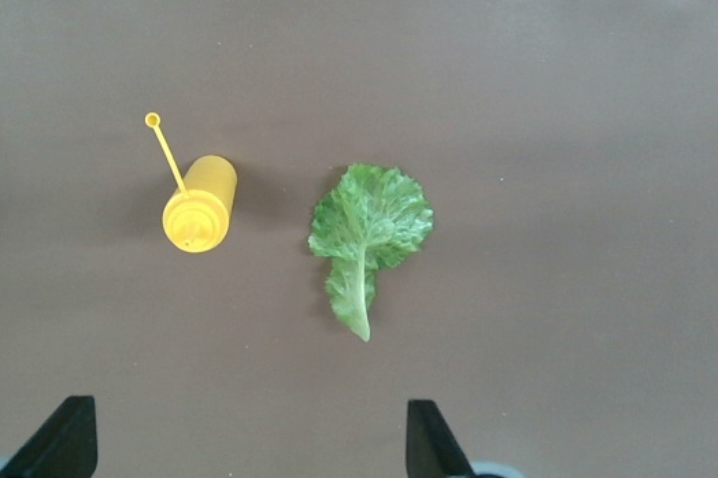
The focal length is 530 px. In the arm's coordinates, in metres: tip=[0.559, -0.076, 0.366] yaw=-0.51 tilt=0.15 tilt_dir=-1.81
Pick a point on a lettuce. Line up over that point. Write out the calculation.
Lettuce: pixel (374, 219)
Going straight down, the gripper lands at: (260, 182)
Gap right in the image ≈ 0.109 m
Gap up in the image ≈ -0.034 m
Image right, in the arm's axes = (cos(yaw), sin(yaw)) = (cos(-0.51), sin(-0.51)) = (0.873, -0.488)
Image up, in the arm's axes = (-sin(yaw), cos(yaw)) = (0.488, 0.873)
Move = gap right * image right + gap up * image up = 0.109 * (0.873, -0.488) + (-0.034) * (0.488, 0.873) = (0.079, -0.083) m
Goal = tip + move = (0.559, -0.076) + (0.079, -0.083) = (0.638, -0.159) m
Distance to move = sqrt(0.079^2 + (-0.083)^2) = 0.115 m
Lined up already (within 0.02 m)? 0.115 >= 0.02, so no
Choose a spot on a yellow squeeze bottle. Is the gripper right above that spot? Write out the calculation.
Yellow squeeze bottle: pixel (197, 210)
Going straight down, the gripper lands at: (260, 182)
Gap right in the image ≈ -0.043 m
Gap up in the image ≈ 0.011 m, after correcting for the viewing angle (in raw pixels, the point is below the landing spot)
Image right, in the arm's axes = (cos(yaw), sin(yaw)) = (cos(-0.51), sin(-0.51)) = (0.873, -0.488)
Image up, in the arm's axes = (-sin(yaw), cos(yaw)) = (0.488, 0.873)
Move = gap right * image right + gap up * image up = -0.043 * (0.873, -0.488) + 0.011 * (0.488, 0.873) = (-0.032, 0.031) m
Goal = tip + move = (0.559, -0.076) + (-0.032, 0.031) = (0.527, -0.045) m
Distance to move = sqrt((-0.032)^2 + 0.031^2) = 0.045 m
Lined up (within 0.02 m)? 0.045 >= 0.02, so no
